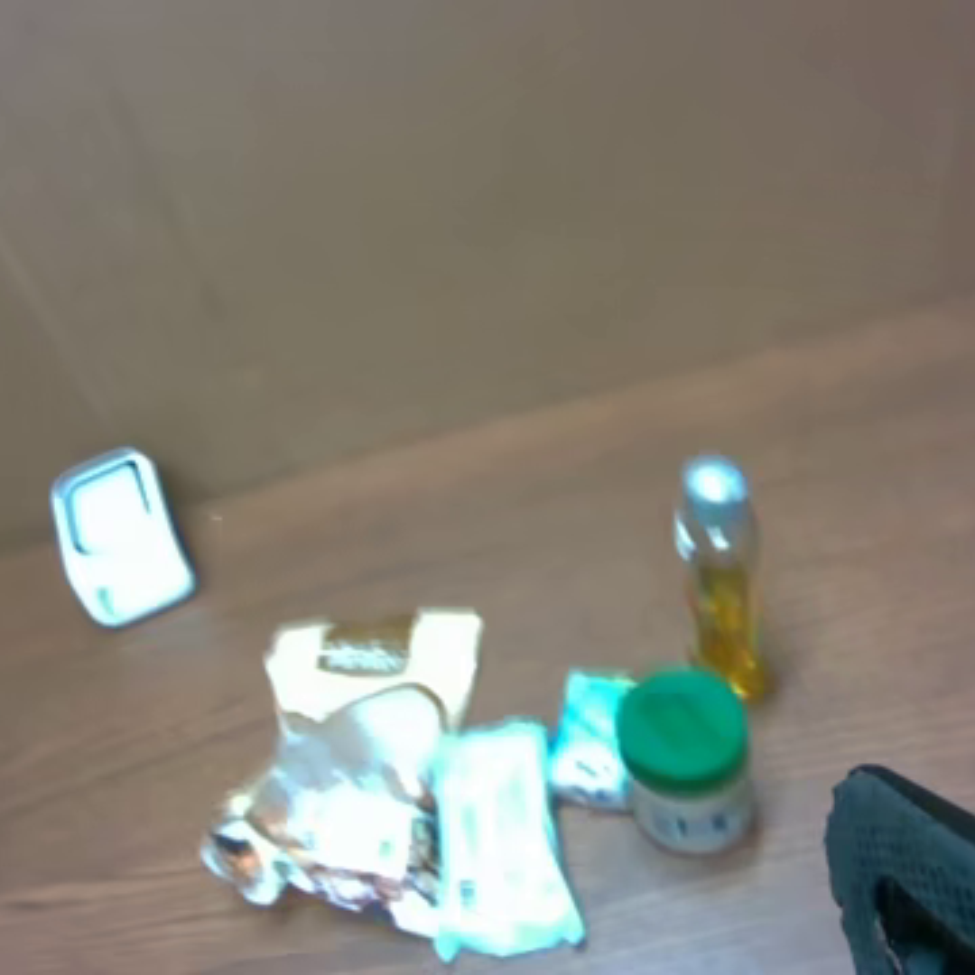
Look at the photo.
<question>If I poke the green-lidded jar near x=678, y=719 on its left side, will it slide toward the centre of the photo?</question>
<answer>no</answer>
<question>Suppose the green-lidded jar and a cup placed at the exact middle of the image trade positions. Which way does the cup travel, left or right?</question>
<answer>right</answer>
